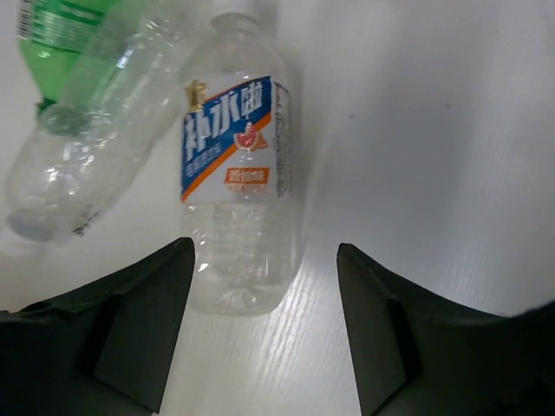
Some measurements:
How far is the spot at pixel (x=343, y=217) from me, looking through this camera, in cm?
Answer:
About 24 cm
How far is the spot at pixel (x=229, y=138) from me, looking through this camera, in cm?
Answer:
About 19 cm
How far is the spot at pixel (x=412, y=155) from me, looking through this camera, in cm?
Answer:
About 23 cm
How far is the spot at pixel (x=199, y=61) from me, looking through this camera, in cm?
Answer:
About 20 cm
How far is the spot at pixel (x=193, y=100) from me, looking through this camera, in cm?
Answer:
About 19 cm
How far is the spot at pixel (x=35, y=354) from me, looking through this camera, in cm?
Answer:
About 6 cm
